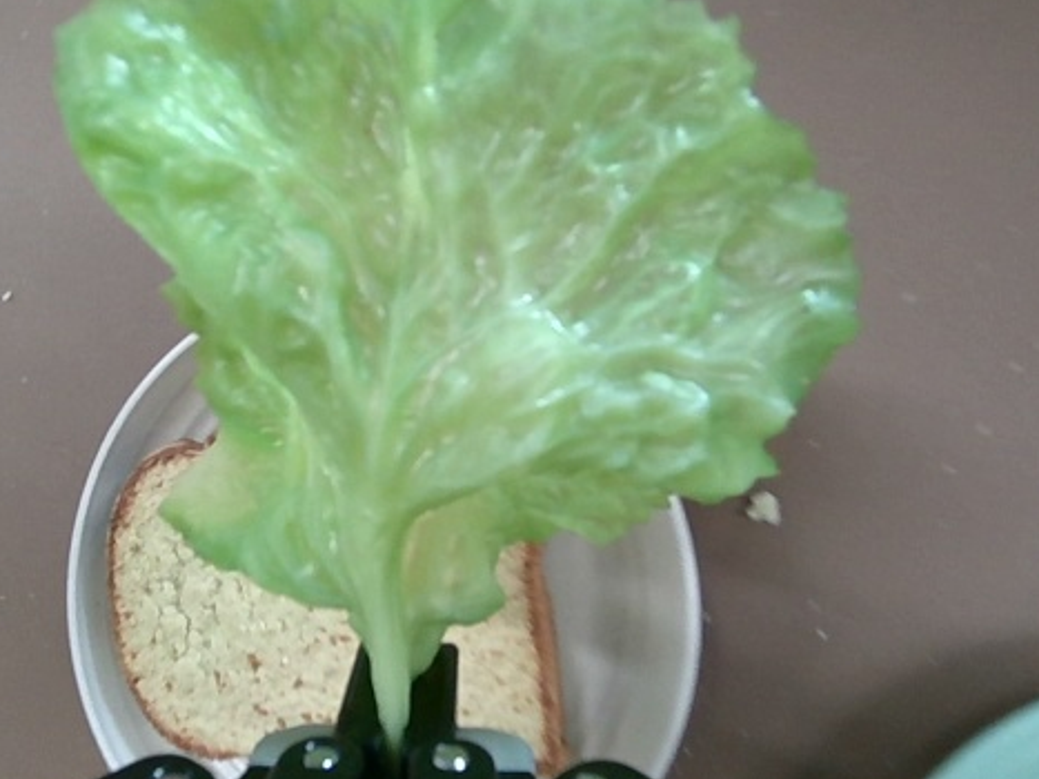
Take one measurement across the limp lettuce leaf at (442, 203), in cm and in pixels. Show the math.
Actual size ≈ 8.6 cm
Edges: (199, 373), (709, 18)
Size in the image = √((709 - 199)² + (373 - 18)²) = 621 px
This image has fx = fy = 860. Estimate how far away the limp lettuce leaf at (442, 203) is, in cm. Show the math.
Distance = focal length × actual size / size in the image = 860 × 8.6 / 621 = 11.9 cm
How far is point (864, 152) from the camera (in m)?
0.263
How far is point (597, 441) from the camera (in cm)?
12.6
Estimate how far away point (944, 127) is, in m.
0.258
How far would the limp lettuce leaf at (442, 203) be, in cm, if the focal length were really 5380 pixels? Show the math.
Distance = focal length × actual size / size in the image = 5380 × 8.6 / 621 = 74.5 cm
